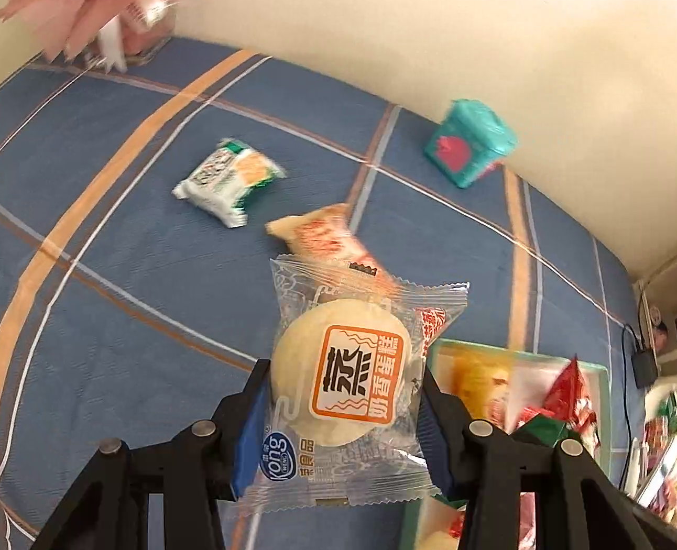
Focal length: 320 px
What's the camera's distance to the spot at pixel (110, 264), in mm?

about 203 millimeters

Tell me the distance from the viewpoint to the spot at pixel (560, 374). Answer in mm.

about 254 millimeters

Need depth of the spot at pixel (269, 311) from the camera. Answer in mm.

about 230 millimeters

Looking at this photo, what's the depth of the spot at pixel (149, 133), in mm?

about 261 millimeters

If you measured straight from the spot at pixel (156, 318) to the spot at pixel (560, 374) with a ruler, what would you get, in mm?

about 361 millimeters

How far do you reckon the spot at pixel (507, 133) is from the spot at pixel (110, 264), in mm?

about 425 millimeters

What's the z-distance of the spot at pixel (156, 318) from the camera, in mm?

about 200 millimeters

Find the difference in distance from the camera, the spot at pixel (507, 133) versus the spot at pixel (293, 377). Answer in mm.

about 221 millimeters

